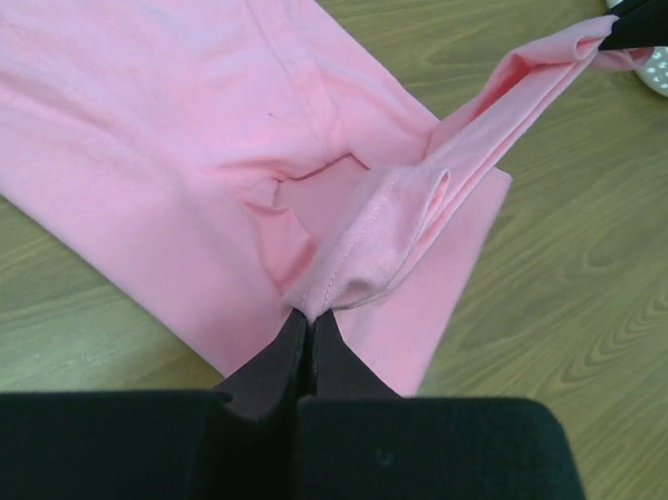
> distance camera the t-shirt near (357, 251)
About 5.6 inches.
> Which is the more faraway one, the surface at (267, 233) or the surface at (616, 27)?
The surface at (267, 233).
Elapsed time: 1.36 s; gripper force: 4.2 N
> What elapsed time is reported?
1.36 s
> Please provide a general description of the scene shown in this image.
A soft pink fabric item, which resembles a garment, lies on a surface with a wood-grain appearance. A dark gripper at the bottom of the view pinches a fold of the fabric, while another dark object at the upper right holds a raised part of it. A small portion of a white object with a dotted pattern is visible at the right edge.
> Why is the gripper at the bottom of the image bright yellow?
The gripper at the bottom of the image is not bright yellow; it is black.
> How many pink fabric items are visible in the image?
One item
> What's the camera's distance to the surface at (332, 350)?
About 4.0 inches.
